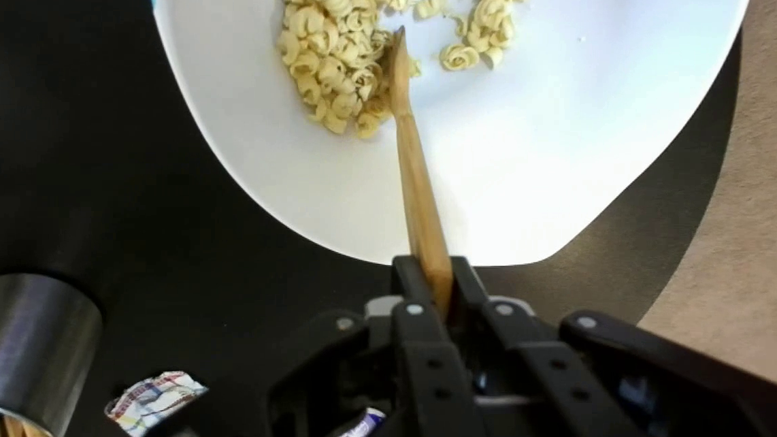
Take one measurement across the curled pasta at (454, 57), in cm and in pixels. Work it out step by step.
Actual size ~ 2.9 cm
Edge pixels: (439, 57), (478, 57)
Size in the image = 478 - 439 = 39 px
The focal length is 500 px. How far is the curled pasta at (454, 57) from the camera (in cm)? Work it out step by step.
Depth = focal length * actual size / size in the image = 500 * 2.9 / 39 = 37.2 cm
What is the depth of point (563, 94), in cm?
32.2
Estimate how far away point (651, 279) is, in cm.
57.6
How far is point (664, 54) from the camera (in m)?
0.262
